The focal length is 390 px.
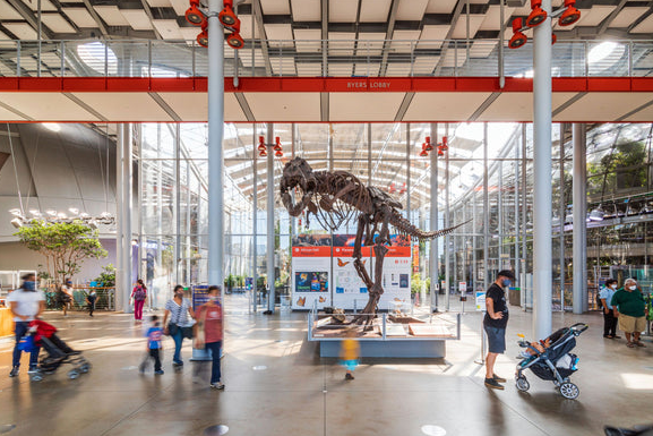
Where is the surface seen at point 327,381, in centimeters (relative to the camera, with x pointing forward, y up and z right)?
(628, -265, 2)

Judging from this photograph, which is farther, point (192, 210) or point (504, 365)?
point (192, 210)

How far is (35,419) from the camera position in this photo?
4729mm

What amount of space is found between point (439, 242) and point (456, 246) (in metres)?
1.60

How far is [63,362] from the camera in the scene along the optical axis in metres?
6.51

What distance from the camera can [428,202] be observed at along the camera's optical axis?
16945mm

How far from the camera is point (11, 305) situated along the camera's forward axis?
6.43 m

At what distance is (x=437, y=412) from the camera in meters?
4.95

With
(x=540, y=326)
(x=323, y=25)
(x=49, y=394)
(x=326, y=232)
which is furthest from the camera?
(x=326, y=232)

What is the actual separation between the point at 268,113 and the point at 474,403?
8.79 m

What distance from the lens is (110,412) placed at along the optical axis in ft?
16.3

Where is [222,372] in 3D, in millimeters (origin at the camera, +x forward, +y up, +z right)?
(6818, -2727, -1846)

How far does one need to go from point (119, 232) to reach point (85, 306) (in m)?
3.92

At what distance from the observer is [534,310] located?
7.22 meters

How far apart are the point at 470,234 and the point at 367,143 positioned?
6250mm

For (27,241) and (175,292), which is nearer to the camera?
(175,292)

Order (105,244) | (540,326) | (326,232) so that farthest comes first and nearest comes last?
(105,244), (326,232), (540,326)

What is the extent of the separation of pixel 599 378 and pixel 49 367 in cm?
923

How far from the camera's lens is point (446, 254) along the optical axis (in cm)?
1756

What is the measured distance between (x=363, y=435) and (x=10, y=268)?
30.0m

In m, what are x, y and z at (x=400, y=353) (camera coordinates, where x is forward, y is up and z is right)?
(7.76, -2.73, 1.48)

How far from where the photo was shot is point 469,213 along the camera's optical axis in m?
18.1

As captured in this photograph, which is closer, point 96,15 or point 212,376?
point 212,376
